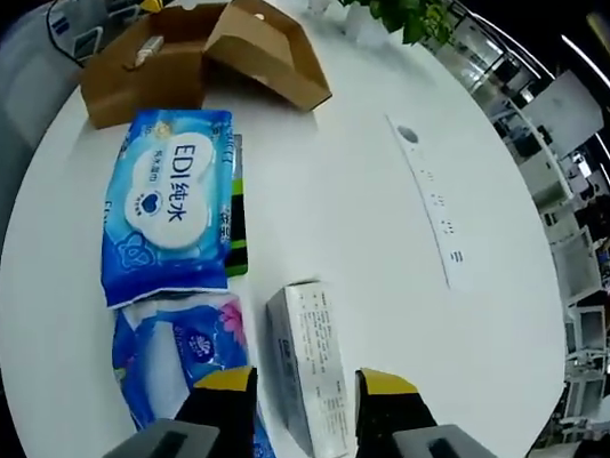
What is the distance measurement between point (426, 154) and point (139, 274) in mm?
412

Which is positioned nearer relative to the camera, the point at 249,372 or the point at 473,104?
the point at 249,372

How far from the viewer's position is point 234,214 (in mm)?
207

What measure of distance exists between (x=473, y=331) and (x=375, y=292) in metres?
0.17

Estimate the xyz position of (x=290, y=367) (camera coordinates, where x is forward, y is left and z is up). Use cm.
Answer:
(12.9, 0.9, -8.3)

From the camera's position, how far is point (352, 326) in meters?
0.20

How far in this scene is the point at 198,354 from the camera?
4.25 inches

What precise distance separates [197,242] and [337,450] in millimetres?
169

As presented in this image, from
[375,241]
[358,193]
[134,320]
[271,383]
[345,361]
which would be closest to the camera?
[134,320]

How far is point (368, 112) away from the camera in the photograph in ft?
1.15

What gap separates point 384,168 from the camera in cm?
29.9

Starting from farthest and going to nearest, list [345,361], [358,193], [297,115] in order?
1. [297,115]
2. [358,193]
3. [345,361]

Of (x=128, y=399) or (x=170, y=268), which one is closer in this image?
(x=128, y=399)

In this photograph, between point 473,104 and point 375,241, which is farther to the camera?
point 473,104

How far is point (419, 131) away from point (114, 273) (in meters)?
0.47

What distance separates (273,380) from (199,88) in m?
0.30

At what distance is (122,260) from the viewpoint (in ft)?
0.46

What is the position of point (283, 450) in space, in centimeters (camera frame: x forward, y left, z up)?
(13.6, 1.8, -18.0)

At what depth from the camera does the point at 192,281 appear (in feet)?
0.48

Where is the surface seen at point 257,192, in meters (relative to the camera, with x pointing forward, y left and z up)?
(0.230, 0.046, 0.036)

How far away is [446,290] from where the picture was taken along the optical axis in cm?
24.9

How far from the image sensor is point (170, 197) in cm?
16.7

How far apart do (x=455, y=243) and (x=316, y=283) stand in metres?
0.25
